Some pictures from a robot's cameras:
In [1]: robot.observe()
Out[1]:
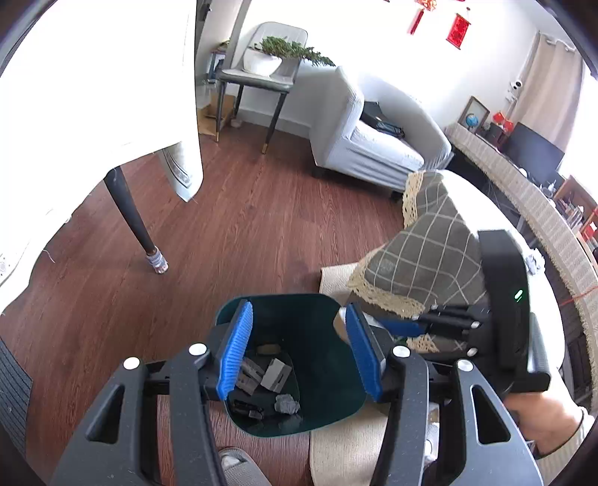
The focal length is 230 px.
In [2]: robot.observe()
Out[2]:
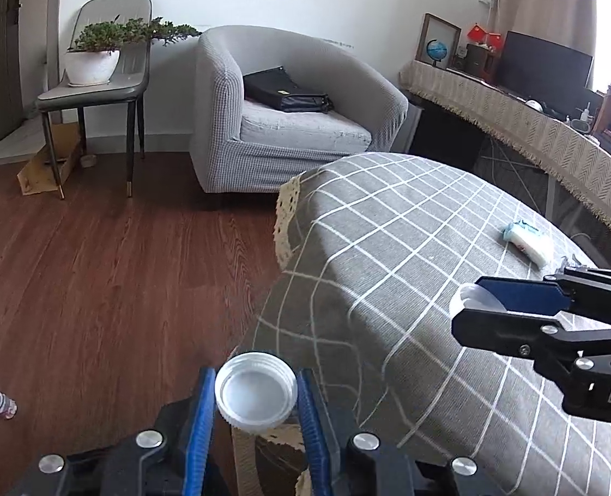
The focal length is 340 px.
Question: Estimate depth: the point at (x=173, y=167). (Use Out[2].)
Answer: 139 centimetres.

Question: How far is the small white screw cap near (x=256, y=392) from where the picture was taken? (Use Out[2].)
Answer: 12 centimetres.

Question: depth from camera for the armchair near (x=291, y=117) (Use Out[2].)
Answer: 107 centimetres.

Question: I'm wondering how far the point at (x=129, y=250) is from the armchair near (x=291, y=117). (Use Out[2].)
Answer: 68 centimetres.

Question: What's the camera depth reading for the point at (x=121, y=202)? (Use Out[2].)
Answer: 111 centimetres.

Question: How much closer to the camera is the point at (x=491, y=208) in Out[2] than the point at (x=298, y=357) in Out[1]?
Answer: 15 centimetres.

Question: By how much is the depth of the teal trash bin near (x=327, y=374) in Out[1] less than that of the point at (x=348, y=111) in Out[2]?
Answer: 82 centimetres.

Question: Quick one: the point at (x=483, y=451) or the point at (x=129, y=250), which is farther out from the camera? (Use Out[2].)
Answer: The point at (x=129, y=250).

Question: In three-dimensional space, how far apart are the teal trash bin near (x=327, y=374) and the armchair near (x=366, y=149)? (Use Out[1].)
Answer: 99 centimetres.

